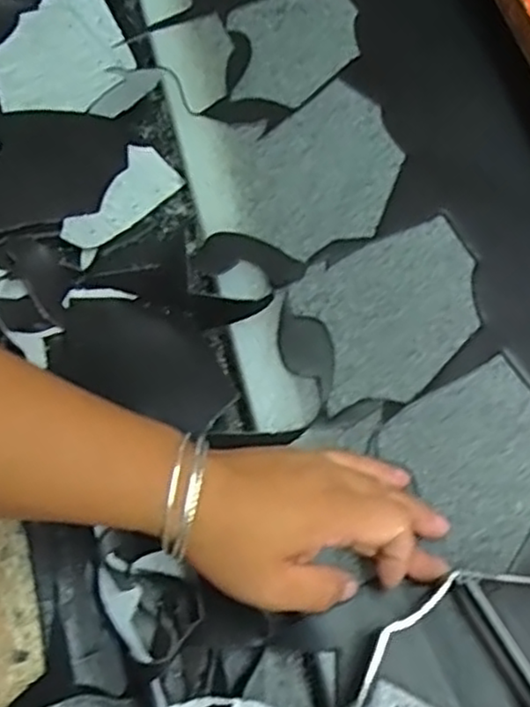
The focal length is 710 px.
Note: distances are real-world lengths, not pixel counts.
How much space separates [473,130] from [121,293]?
27.0 centimetres

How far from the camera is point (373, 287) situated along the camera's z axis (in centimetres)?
46.4

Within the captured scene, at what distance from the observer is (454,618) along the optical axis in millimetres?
383

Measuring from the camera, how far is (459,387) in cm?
43.7

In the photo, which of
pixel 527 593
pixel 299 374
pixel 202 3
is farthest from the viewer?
pixel 202 3

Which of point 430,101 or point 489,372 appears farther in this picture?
point 430,101

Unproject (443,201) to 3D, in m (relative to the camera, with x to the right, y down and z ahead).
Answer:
(0.123, -0.105, 0.483)

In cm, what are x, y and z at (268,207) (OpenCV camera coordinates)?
(0.2, -10.1, 48.6)

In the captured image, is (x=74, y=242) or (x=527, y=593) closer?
(x=527, y=593)

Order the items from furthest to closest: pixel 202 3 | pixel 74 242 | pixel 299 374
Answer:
pixel 202 3 → pixel 74 242 → pixel 299 374

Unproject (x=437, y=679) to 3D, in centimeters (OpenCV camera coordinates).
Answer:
(9.0, 17.1, 37.3)

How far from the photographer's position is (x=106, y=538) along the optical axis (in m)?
0.405

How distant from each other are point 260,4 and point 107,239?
8.89 inches

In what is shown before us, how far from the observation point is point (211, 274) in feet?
1.536

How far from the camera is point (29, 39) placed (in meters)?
0.524

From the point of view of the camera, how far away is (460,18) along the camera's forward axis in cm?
51.6

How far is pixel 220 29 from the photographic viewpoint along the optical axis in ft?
1.781

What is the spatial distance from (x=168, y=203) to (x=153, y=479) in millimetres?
248

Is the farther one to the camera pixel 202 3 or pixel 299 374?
pixel 202 3

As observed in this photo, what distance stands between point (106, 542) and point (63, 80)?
34.0 cm

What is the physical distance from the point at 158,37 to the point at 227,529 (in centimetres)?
38.3

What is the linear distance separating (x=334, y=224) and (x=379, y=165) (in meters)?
0.059

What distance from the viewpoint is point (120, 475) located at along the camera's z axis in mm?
326
